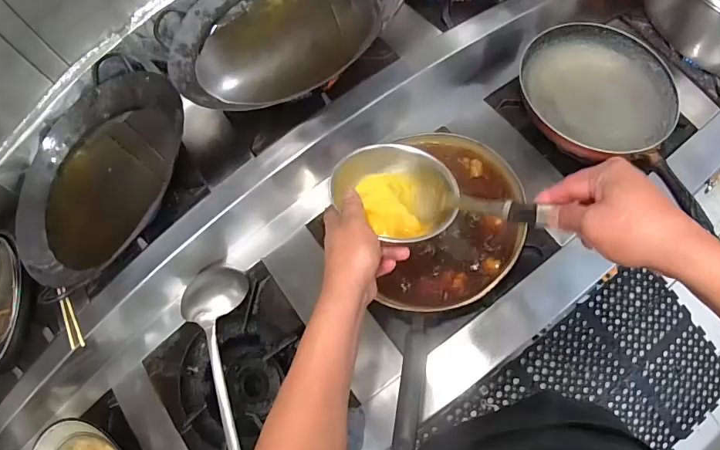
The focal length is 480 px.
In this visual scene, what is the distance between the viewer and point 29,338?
724 millimetres

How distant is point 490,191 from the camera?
2.229ft

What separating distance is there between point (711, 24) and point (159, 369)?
4.056 ft

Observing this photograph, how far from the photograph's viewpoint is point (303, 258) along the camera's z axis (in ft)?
2.607

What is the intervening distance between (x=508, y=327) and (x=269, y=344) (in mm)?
397

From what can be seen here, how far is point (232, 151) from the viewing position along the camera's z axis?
0.811 meters

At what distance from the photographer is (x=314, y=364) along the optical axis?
42.2 centimetres

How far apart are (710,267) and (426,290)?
16.74 inches

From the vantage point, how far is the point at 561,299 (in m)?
0.712

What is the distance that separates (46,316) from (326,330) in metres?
0.621

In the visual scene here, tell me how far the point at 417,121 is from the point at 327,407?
594mm

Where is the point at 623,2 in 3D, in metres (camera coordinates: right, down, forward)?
(0.654, -0.607, 0.995)

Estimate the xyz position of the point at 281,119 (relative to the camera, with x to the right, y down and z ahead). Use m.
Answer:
(-0.133, -0.179, 0.780)

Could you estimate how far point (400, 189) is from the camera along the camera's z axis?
0.628m

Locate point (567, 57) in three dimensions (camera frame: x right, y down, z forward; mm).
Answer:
(360, -313, 758)

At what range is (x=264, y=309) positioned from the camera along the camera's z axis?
0.771m

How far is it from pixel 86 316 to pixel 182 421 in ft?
0.859

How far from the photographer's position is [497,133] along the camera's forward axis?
81.1 centimetres
